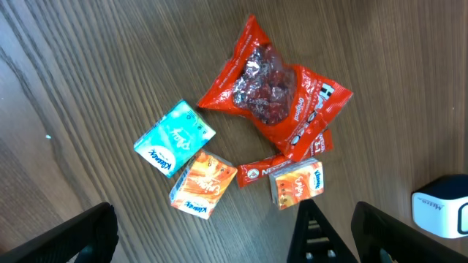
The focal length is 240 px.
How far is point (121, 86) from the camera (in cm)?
25.1
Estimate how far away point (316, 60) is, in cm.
31.7
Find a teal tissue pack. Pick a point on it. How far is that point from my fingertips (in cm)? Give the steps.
Where the fingertips would meet: pixel (232, 215), depth ~ 9.5 cm
Teal tissue pack: pixel (174, 137), depth ~ 25.2 cm
Ahead = object depth - fingertip depth = 25.2 - 9.5 = 15.7 cm
Right of the fingertips ~ -6.3 cm
Down from the fingertips ~ -2.8 cm
Total distance = sqrt(ahead**2 + right**2 + down**2) = sqrt(15.7**2 + (-6.3)**2 + (-2.8)**2) = 17.1 cm
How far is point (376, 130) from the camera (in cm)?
38.3
